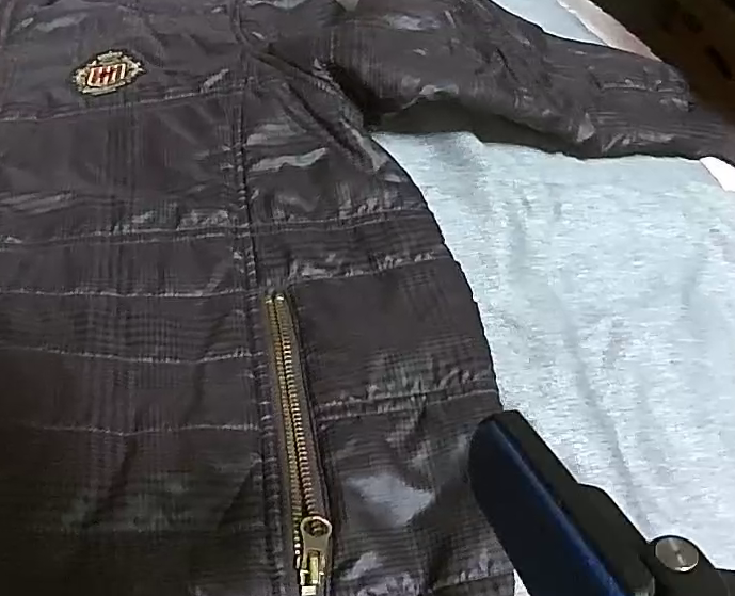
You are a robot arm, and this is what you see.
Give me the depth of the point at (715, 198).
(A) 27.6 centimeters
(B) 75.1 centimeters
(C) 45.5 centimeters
(C) 45.5 centimeters
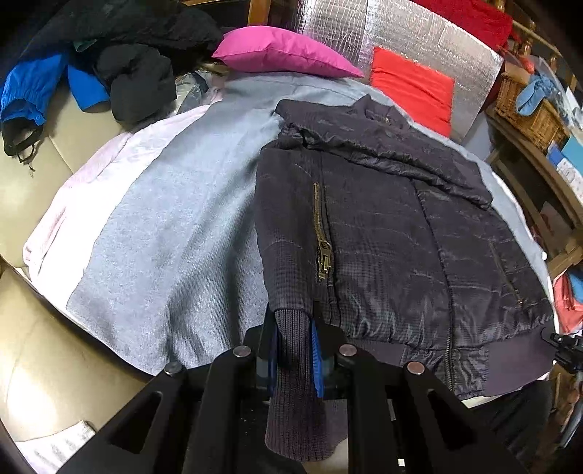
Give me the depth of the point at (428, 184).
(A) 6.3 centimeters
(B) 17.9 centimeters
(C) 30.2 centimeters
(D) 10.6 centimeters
(C) 30.2 centimeters
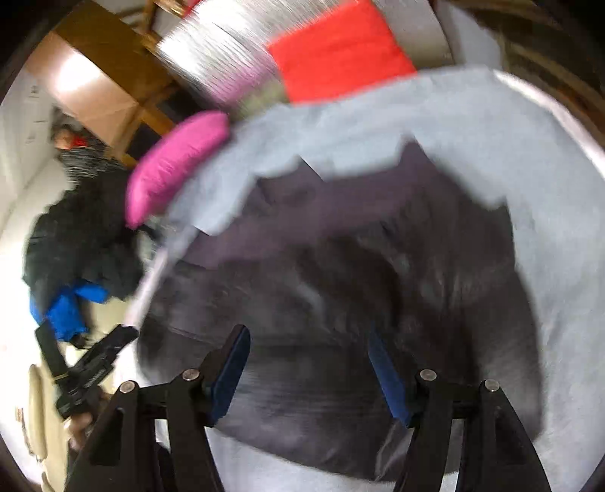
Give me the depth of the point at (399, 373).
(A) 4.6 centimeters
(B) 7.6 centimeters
(B) 7.6 centimeters
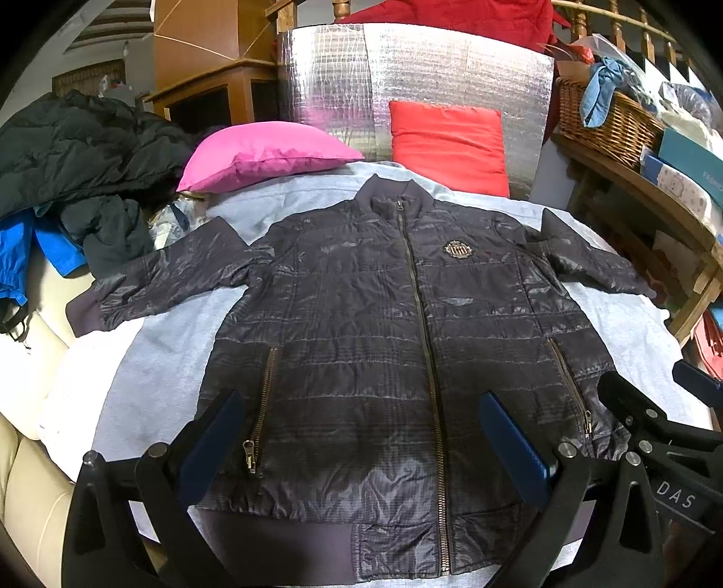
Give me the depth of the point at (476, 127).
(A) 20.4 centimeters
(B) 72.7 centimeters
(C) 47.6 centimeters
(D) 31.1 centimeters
(B) 72.7 centimeters
